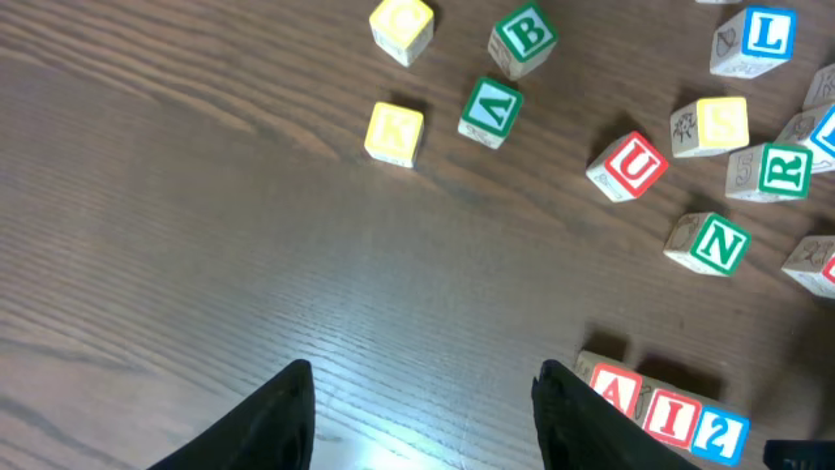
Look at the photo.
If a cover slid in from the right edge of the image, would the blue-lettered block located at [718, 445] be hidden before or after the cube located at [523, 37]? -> before
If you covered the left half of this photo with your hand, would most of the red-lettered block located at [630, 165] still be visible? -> yes
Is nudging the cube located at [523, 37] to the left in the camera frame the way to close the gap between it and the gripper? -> yes
